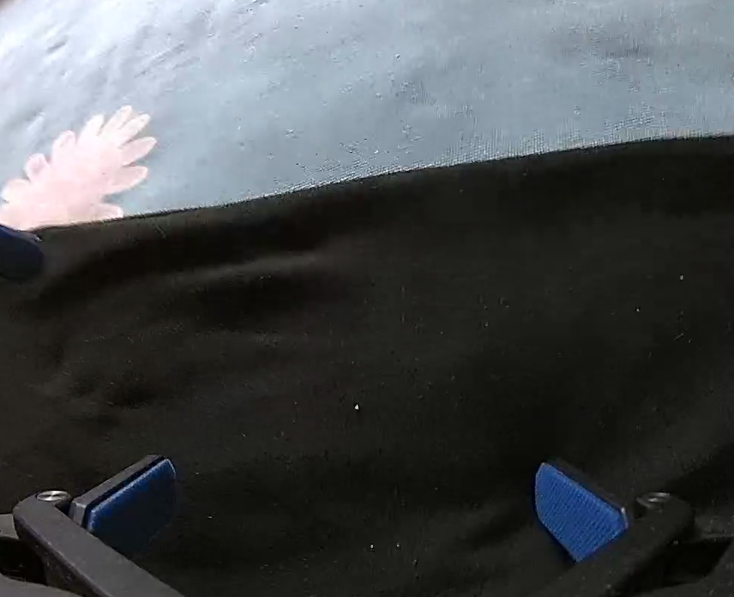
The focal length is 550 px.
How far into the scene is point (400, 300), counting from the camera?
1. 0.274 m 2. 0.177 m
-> 2
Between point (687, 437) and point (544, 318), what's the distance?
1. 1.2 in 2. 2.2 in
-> 2
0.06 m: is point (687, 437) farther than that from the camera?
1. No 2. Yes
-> 2
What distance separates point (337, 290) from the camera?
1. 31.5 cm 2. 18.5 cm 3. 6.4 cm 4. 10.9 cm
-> 2
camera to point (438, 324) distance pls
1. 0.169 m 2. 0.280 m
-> 1
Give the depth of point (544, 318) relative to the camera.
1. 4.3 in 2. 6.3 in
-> 2
